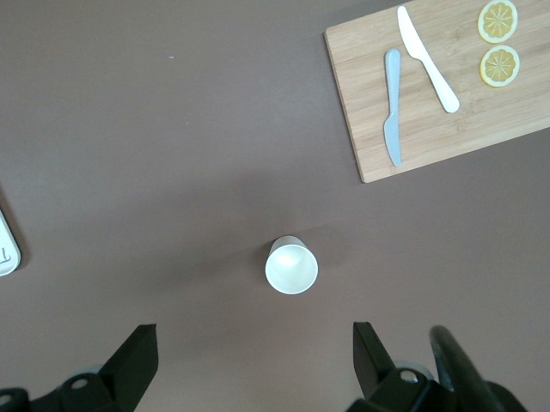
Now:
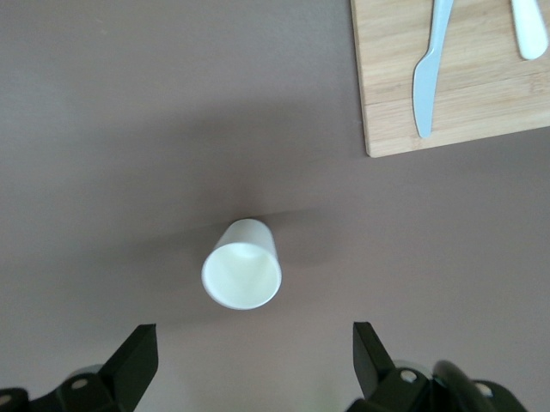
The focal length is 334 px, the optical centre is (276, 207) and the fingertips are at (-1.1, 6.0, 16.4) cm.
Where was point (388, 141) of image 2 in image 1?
[375, 171]
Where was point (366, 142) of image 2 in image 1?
[360, 173]
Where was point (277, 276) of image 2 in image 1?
[316, 267]
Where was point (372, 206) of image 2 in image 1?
[371, 217]
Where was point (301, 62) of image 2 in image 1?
[312, 128]
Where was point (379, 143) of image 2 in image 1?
[369, 173]
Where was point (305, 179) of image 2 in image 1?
[323, 203]
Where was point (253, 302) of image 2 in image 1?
[300, 288]
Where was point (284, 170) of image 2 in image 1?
[308, 199]
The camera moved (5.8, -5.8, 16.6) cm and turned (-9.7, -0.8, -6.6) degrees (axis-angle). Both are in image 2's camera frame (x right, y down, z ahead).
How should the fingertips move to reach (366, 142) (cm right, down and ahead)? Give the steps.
In image 1: (360, 173)
Lens distortion: small
Without the rotation = (360, 173) rotated by (9.7, 0.8, 6.6) degrees = (374, 125)
Parallax in y = 125 - 142 = -17 px
Pixels from centre = 125 - 207 = -82 px
Depth = (focal length × move down - pixels from centre × move ahead) / parallax = (334 × (-5.8) - (-82) × 16.6) / (-17) = (-1937.2 - (-1361.2)) / (-17) = -576 / (-17) = 33.9 cm
Right of the camera = (x - centre x) × depth / focal length = (366 - 276) × 33.9 / 334 = 9.1 cm
Down from the camera = (y - centre y) × depth / focal length = (142 - 207) × 33.9 / 334 = -6.6 cm
From the fingertips = (right, down, depth) - fingertips = (9.1, -6.6, 33.9) - (-1.1, 6.0, 16.4) = (10.2, -12.6, 17.5) cm
Between the fingers? no
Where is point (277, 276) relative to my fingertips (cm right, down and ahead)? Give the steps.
In image 1: (316, 267)
Lens distortion: small
Without the rotation = (316, 267) rotated by (9.7, 0.8, 6.6) degrees = (316, 214)
Parallax in y = 214 - 276 = -62 px
Pixels from centre = 214 - 207 = 7 px
Depth = (focal length × move down - pixels from centre × move ahead) / parallax = (334 × (-5.8) - 7 × 16.6) / (-62) = (-1937.2 - 116.2) / (-62) = -2053.4 / (-62) = 33.1 cm
Right of the camera = (x - centre x) × depth / focal length = (277 - 276) × 33.1 / 334 = 0.1 cm
Down from the camera = (y - centre y) × depth / focal length = (276 - 207) × 33.1 / 334 = 6.8 cm
From the fingertips = (right, down, depth) - fingertips = (0.1, 6.8, 33.1) - (-1.1, 6.0, 16.4) = (1.2, 0.8, 16.7) cm
Between the fingers? no
